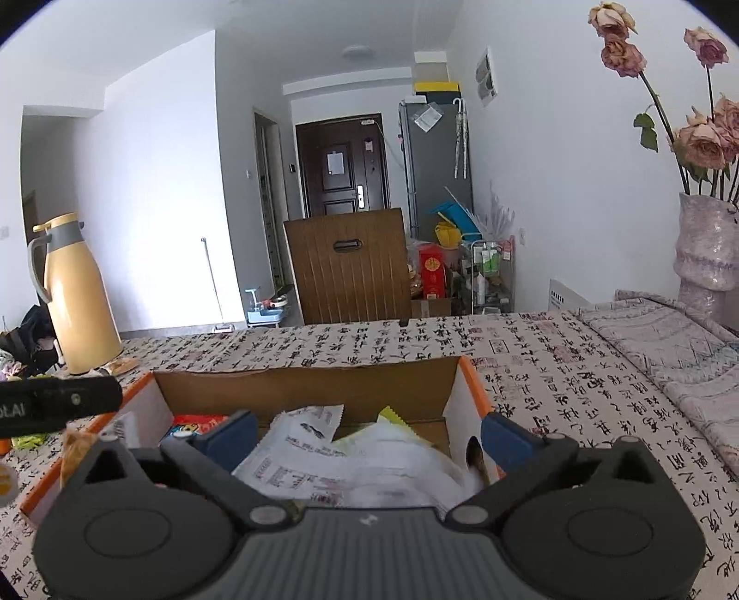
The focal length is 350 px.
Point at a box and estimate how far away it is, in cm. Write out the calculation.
Location: (429, 253)
Edges: (430, 243), (434, 299)
Apparent span = √((434 − 430)² + (299 − 243)²) = 56 px
Real span ≈ 30.1 cm
Depth = focal length × real span / apparent span = 350 × 30.1 / 56 = 188.1 cm
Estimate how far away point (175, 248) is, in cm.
255.6
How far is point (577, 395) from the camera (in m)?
0.328
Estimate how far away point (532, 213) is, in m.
1.471
